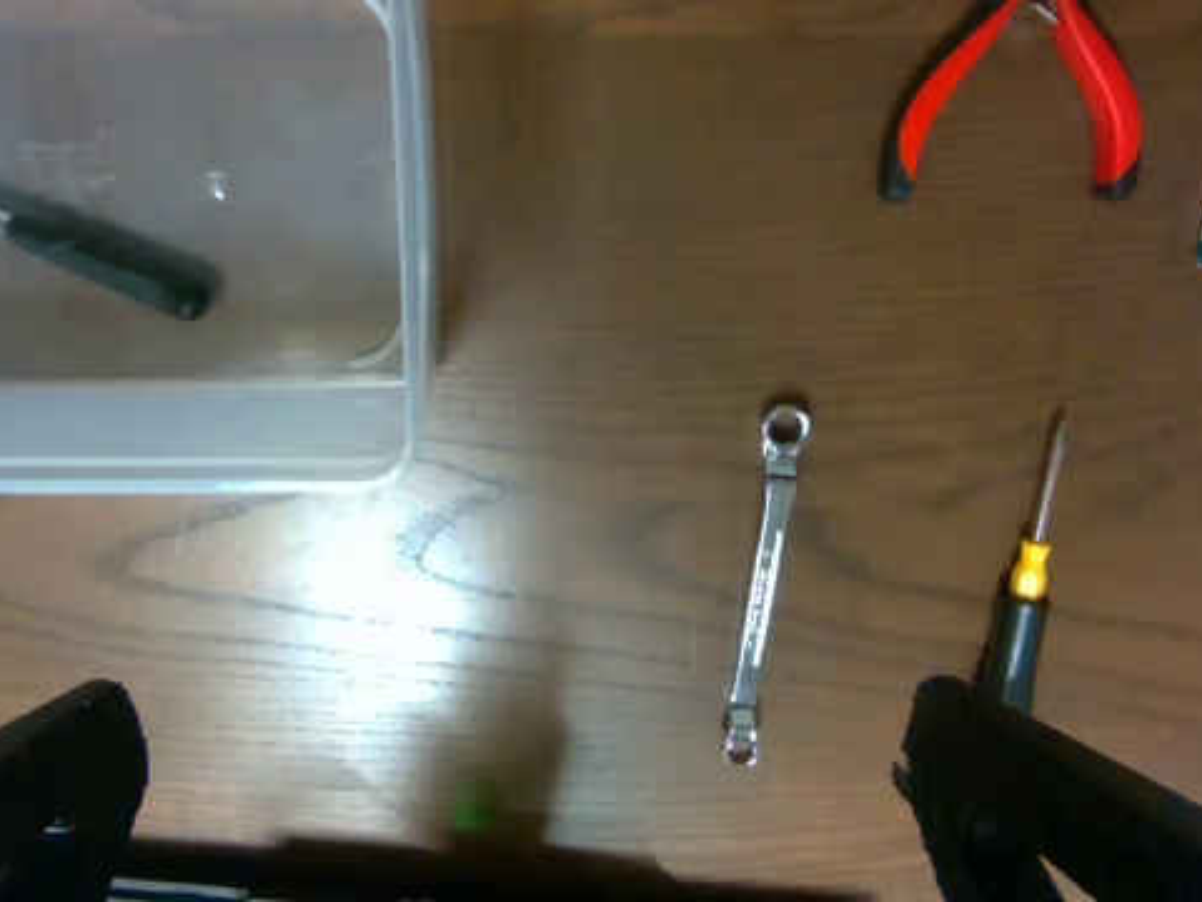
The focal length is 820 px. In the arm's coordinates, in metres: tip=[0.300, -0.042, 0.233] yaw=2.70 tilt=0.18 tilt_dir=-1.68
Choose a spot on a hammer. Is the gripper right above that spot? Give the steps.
Hammer: at (106, 259)
Spot straight below the gripper: (548, 380)
Offset right in the picture ≈ -0.181 m
Offset up in the picture ≈ 0.047 m
Picture right, in the arm's axes = (cos(yaw), sin(yaw)) = (cos(2.70), sin(2.70)) = (-0.904, 0.427)
Picture up, in the arm's axes = (-sin(yaw), cos(yaw)) = (-0.427, -0.904)
Move = offset right × picture right + offset up × picture up = -0.181 × (-0.904, 0.427) + 0.047 × (-0.427, -0.904) = (0.144, -0.120) m
Goal = tip + move = (0.300, -0.042) + (0.144, -0.120) = (0.444, -0.162) m
Distance to move = √(0.144² + (-0.120)²) = 0.187 m
Lined up (within 0.02 m)? 0.187 ≥ 0.02, so no
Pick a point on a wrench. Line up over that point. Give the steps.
Wrench: at (785, 427)
Spot straight below the gripper: (548, 380)
Offset right in the picture ≈ 0.095 m
Offset up in the picture ≈ -0.017 m
Picture right, in the arm's axes = (cos(yaw), sin(yaw)) = (cos(2.70), sin(2.70)) = (-0.904, 0.427)
Picture up, in the arm's axes = (-sin(yaw), cos(yaw)) = (-0.427, -0.904)
Move = offset right × picture right + offset up × picture up = 0.095 × (-0.904, 0.427) + (-0.017) × (-0.427, -0.904) = (-0.079, 0.056) m
Goal = tip + move = (0.300, -0.042) + (-0.079, 0.056) = (0.221, 0.014) m
Distance to move = √((-0.079)² + 0.056²) = 0.097 m
Lined up before the move (within 0.02 m)? 0.097 ≥ 0.02, so no
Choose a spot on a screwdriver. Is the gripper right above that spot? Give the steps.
Screwdriver: at (1007, 667)
Spot straight below the gripper: (548, 380)
Offset right in the picture ≈ 0.192 m
Offset up in the picture ≈ -0.114 m
Picture right, in the arm's axes = (cos(yaw), sin(yaw)) = (cos(2.70), sin(2.70)) = (-0.904, 0.427)
Picture up, in the arm's axes = (-sin(yaw), cos(yaw)) = (-0.427, -0.904)
Move = offset right × picture right + offset up × picture up = 0.192 × (-0.904, 0.427) + (-0.114) × (-0.427, -0.904) = (-0.125, 0.185) m
Goal = tip + move = (0.300, -0.042) + (-0.125, 0.185) = (0.175, 0.143) m
Distance to move = √((-0.125)² + 0.185²) = 0.223 m
Lined up (within 0.02 m)? 0.223 ≥ 0.02, so no
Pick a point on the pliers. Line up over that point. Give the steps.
Pliers: at (1085, 48)
Spot straight below the gripper: (548, 380)
Offset right in the picture ≈ 0.180 m
Offset up in the picture ≈ 0.119 m
Picture right, in the arm's axes = (cos(yaw), sin(yaw)) = (cos(2.70), sin(2.70)) = (-0.904, 0.427)
Picture up, in the arm's axes = (-sin(yaw), cos(yaw)) = (-0.427, -0.904)
Move = offset right × picture right + offset up × picture up = 0.180 × (-0.904, 0.427) + 0.119 × (-0.427, -0.904) = (-0.214, -0.031) m
Goal = tip + move = (0.300, -0.042) + (-0.214, -0.031) = (0.086, -0.073) m
Distance to move = √((-0.214)² + (-0.031)²) = 0.216 m
Lined up before the move (within 0.02 m)? 0.216 ≥ 0.02, so no
